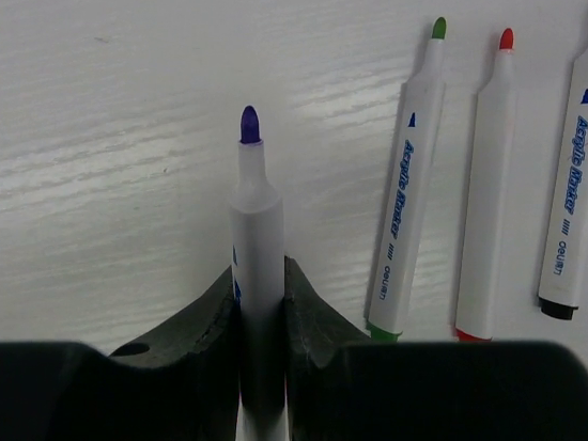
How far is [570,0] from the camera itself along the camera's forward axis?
14.3cm

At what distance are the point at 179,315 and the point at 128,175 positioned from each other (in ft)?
0.21

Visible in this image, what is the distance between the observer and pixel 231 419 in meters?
0.10

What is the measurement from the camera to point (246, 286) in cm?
10.4

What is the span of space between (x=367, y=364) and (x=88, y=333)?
14.1cm

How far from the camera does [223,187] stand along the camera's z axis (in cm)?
14.2

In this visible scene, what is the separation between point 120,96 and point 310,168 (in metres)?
0.07

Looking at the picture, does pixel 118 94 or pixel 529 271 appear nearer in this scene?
pixel 118 94

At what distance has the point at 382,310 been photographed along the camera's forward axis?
0.15 m

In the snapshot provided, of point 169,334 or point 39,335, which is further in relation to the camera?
point 39,335

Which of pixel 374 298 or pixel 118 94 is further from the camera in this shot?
pixel 374 298

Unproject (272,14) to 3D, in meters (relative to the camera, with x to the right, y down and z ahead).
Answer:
(-0.007, -0.066, 0.133)

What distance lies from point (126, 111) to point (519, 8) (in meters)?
0.13

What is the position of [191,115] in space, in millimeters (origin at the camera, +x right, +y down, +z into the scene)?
(-33, -34, 137)

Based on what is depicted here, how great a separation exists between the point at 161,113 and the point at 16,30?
50mm

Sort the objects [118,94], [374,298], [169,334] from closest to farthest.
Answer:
[169,334] → [118,94] → [374,298]

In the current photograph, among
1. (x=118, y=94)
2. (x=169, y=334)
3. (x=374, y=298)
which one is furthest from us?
(x=374, y=298)

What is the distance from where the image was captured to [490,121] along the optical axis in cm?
14.4

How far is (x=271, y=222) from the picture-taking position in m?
0.10

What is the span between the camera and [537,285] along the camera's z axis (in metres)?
0.16

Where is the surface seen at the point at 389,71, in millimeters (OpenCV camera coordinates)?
(32, -50, 141)

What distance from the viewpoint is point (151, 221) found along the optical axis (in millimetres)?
142

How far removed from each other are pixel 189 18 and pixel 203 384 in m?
0.11
